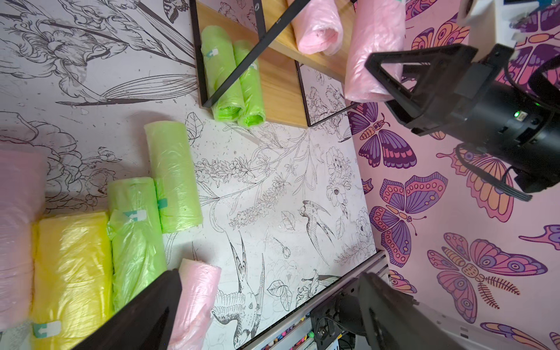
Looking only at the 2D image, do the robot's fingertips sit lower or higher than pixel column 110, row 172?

Lower

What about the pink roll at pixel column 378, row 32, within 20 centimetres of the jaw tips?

No

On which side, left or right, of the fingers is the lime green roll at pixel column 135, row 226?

Left

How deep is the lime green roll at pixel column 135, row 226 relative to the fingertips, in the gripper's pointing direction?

Roughly 95 millimetres

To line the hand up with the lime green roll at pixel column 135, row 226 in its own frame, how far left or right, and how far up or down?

141 millimetres left / 52 millimetres down

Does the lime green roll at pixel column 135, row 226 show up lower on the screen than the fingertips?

No

